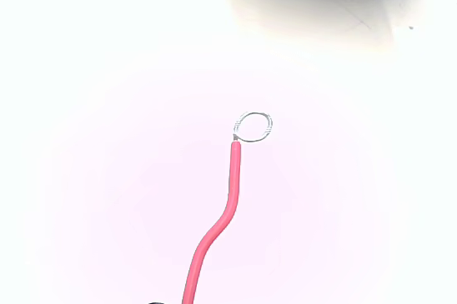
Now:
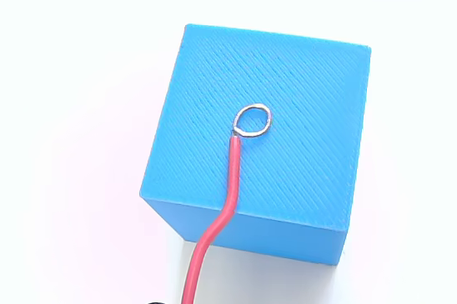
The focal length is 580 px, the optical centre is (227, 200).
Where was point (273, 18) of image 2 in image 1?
out of view
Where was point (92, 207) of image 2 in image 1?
out of view
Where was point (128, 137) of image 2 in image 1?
out of view
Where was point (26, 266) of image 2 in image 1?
out of view
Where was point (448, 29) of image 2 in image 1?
out of view
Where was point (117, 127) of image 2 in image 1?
out of view
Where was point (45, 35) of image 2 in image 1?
out of view
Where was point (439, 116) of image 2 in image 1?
out of view
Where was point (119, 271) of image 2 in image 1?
out of view
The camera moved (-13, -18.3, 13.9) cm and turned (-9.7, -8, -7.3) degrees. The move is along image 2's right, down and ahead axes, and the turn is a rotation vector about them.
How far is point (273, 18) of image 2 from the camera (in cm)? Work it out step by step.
Match in image 1: out of view, so can't triangulate
Depth by eye ≈ 20.8 cm
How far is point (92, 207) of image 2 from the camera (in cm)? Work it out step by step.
Match in image 1: out of view, so can't triangulate
Depth by eye ≈ 19.7 cm
